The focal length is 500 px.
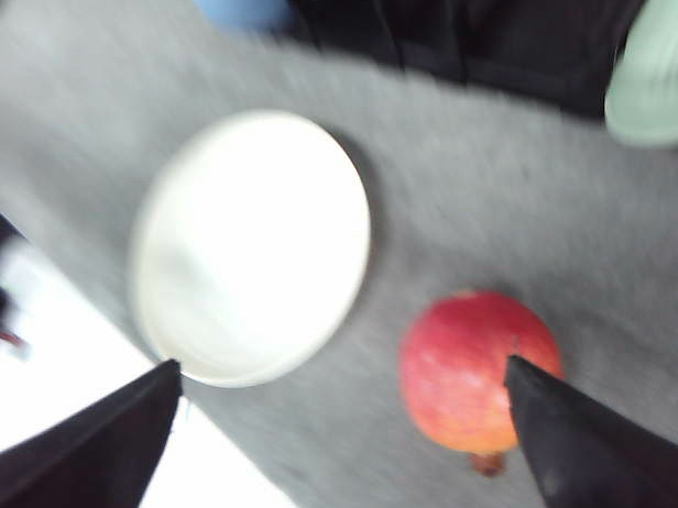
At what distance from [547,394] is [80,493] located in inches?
3.47

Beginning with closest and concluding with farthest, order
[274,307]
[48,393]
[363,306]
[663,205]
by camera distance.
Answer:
1. [663,205]
2. [363,306]
3. [274,307]
4. [48,393]

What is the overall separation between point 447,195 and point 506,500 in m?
0.18

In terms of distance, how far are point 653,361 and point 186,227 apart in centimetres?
33.4

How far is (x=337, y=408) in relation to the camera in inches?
12.73

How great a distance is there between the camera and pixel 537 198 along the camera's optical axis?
301mm

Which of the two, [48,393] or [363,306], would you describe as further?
[48,393]

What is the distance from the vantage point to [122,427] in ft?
0.31

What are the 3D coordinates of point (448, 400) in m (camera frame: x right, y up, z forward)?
(0.050, -0.067, 0.226)

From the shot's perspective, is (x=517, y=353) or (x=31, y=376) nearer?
(x=517, y=353)

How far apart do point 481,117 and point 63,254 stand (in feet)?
1.31

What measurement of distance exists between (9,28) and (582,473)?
80.4 cm

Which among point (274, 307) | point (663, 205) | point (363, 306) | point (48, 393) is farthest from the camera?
point (48, 393)

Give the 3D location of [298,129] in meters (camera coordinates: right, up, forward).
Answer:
(-0.030, 0.092, 0.367)

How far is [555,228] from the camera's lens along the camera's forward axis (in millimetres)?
292

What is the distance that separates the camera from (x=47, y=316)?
47.1 centimetres

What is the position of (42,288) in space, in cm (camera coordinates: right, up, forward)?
(-28.5, -3.3, 48.4)

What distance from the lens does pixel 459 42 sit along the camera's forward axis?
304mm

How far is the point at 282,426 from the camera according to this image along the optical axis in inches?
13.27

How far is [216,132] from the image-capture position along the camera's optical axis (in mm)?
434

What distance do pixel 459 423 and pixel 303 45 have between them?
32.2 cm

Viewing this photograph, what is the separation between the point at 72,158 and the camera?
1.685 ft

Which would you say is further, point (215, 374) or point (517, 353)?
point (215, 374)
